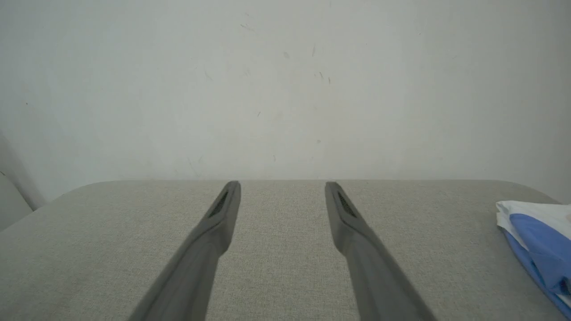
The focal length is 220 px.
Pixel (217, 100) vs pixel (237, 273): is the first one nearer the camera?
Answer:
no
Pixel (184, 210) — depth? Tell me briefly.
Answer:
The z-distance from the camera to pixel (184, 210) is 38.0 centimetres.
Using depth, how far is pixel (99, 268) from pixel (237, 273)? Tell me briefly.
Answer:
Measured in 3D, the distance from pixel (99, 268) to pixel (237, 273) is 18.8 centimetres.
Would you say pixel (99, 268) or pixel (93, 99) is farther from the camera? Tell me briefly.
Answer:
As for pixel (99, 268) and pixel (93, 99), the farther away is pixel (93, 99).
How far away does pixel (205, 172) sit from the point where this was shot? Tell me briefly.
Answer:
The estimated depth of pixel (205, 172) from the camera is 67.8 centimetres.
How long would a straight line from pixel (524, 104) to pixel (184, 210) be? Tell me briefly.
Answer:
From pixel (524, 104) to pixel (184, 210) it is 77.8 centimetres.
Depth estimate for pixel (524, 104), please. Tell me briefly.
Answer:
Pixel (524, 104) lies at roughly 48.3 centimetres from the camera.
